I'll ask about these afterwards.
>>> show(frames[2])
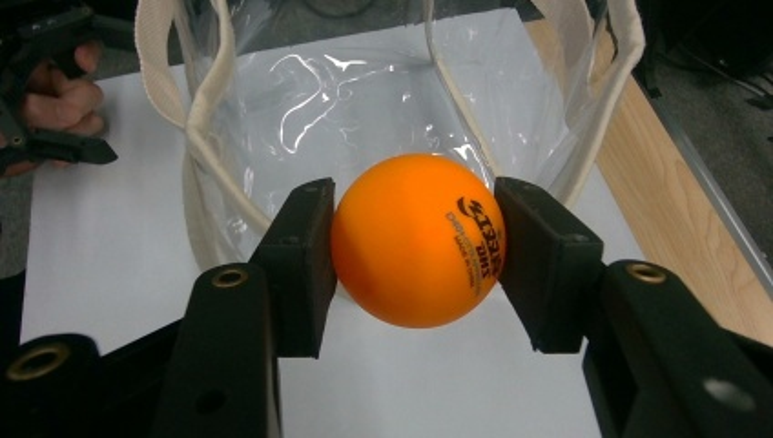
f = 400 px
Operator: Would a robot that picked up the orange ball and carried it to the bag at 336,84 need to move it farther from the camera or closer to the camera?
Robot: farther
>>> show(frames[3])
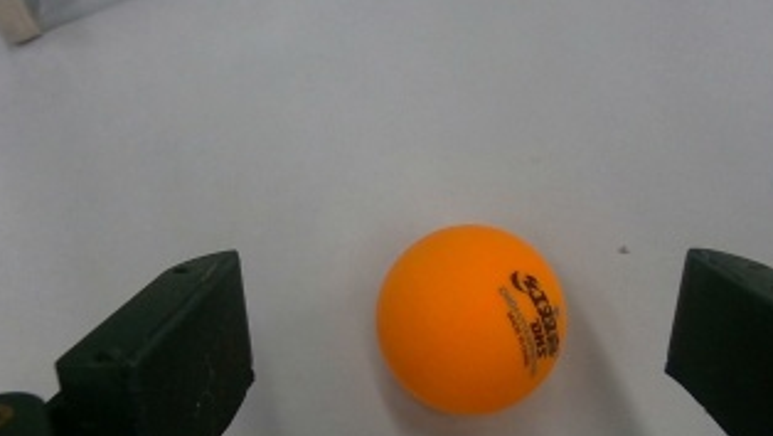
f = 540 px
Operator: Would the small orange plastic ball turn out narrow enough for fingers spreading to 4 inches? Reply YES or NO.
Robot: YES
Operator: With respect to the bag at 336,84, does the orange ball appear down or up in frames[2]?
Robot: down
